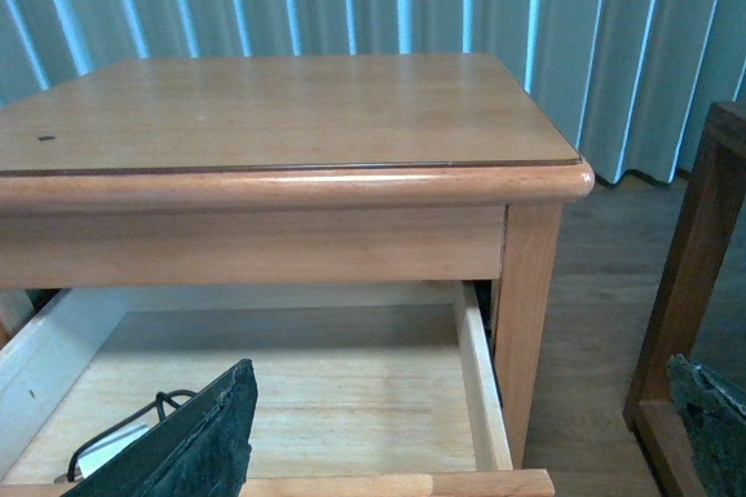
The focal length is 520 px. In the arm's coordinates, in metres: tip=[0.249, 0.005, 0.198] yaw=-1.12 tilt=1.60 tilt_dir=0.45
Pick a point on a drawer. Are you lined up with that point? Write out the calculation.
Drawer: pixel (380, 461)
Going straight down, the gripper lands: below the picture
Gap right in the picture ≈ -0.041 m
Gap up in the picture ≈ 0.180 m
Picture right, in the arm's axes = (cos(yaw), sin(yaw)) = (cos(-1.12), sin(-1.12)) = (0.436, -0.900)
Picture up, in the arm's axes = (-sin(yaw), cos(yaw)) = (0.900, 0.436)
Move = gap right × picture right + gap up × picture up = -0.041 × (0.436, -0.900) + 0.180 × (0.900, 0.436) = (0.144, 0.115) m
Goal = tip + move = (0.249, 0.005) + (0.144, 0.115) = (0.393, 0.120) m
Length of the move = √(0.144² + 0.115²) = 0.184 m
Lined up (within 0.02 m)? 0.184 ≥ 0.02, so no
